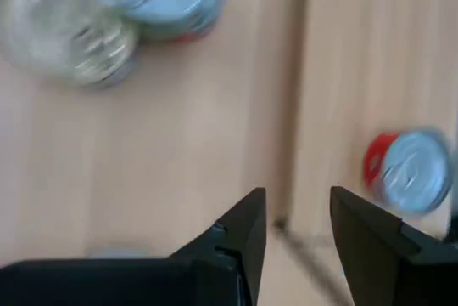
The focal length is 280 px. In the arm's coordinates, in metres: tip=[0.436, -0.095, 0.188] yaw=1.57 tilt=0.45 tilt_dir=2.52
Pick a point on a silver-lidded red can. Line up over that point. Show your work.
Silver-lidded red can: pixel (408, 169)
Going straight down, the gripper lands at: (230, 170)
Offset right in the image ≈ 0.157 m
Offset up in the image ≈ 0.003 m
Image right, in the arm's axes = (cos(yaw), sin(yaw)) = (cos(1.57), sin(1.57)) = (0.001, 1.000)
Image up, in the arm's axes = (-sin(yaw), cos(yaw)) = (-1.000, 0.001)
Move = offset right × image right + offset up × image up = 0.157 × (0.001, 1.000) + 0.003 × (-1.000, 0.001) = (-0.003, 0.157) m
Target = tip + move = (0.436, -0.095) + (-0.003, 0.157) = (0.433, 0.062) m
Distance to move = √((-0.003)² + 0.157²) = 0.157 m
Lined up already (within 0.02 m)? 0.157 ≥ 0.02, so no
